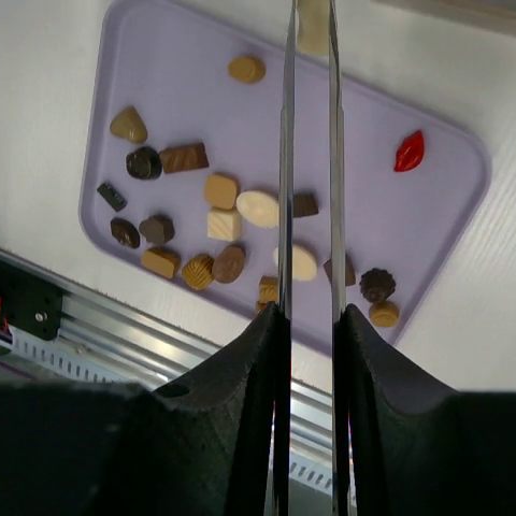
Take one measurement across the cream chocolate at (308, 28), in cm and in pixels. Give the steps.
True span: about 1.4 cm
Endpoints: (298, 28), (328, 28)
Apparent span = 328 - 298 = 30 px
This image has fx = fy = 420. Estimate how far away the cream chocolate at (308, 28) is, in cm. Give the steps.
Depth = focal length * true span / apparent span = 420 * 1.4 / 30 = 19.6 cm
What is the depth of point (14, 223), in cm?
41.0
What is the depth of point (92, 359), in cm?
46.0
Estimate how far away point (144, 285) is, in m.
0.407
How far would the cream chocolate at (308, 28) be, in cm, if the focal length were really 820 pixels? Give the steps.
Depth = focal length * true span / apparent span = 820 * 1.4 / 30 = 38.3 cm
